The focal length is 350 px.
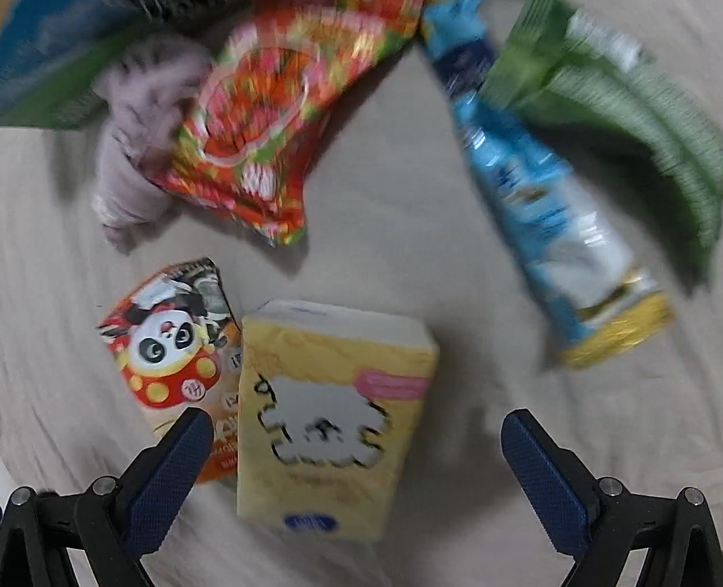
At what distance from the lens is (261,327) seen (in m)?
0.094

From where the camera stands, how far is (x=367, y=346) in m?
0.092

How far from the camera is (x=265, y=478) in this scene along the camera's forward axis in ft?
0.333

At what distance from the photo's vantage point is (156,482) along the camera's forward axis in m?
0.064

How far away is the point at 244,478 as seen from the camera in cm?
10.2

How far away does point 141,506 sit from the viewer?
0.178ft

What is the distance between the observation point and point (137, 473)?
6.3 centimetres

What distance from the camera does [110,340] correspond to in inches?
3.99
